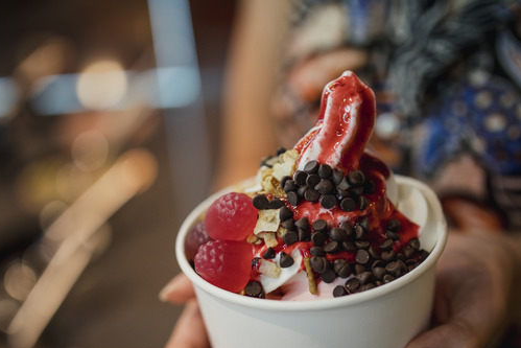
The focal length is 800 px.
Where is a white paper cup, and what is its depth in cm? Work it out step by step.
Location: (322, 324)
Opposite edges: (211, 341), (432, 295)
Size in the image = sqrt((432 - 211)^2 + (341 - 295)^2) = 226 px
Physical size ≈ 9.7 cm
Depth = focal length * physical size / size in the image = 800 * 9.7 / 226 = 34.3 cm
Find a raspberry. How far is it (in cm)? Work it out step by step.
Location: (225, 263)
Opposite edges: (195, 255), (251, 272)
Size in the image = sqrt((251 - 195)^2 + (272 - 255)^2) = 59 px
Physical size ≈ 2.4 cm
Depth = focal length * physical size / size in the image = 800 * 2.4 / 59 = 32.5 cm
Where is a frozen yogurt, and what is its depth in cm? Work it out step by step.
Location: (313, 213)
Opposite edges: (213, 284), (384, 165)
Size in the image = sqrt((384 - 213)^2 + (284 - 165)^2) = 208 px
Physical size ≈ 9.0 cm
Depth = focal length * physical size / size in the image = 800 * 9.0 / 208 = 34.6 cm
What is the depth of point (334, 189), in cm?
34.8
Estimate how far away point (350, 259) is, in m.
0.341
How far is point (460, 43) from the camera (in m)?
0.461
